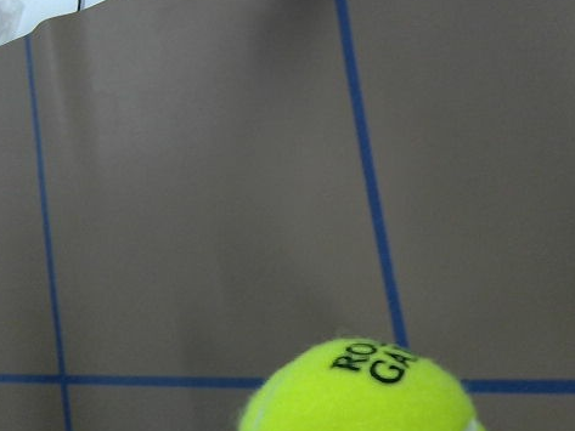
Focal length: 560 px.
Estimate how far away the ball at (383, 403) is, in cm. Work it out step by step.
Real size ≈ 5.6 cm
Opposite edges: (248, 403), (471, 403)
Size in the image = 471 - 248 = 223 px
Depth = focal length · real size / size in the image = 560 · 5.6 / 223 = 14.1 cm
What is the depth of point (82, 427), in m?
0.60
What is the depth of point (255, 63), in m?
0.50
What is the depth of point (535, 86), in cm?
39.1
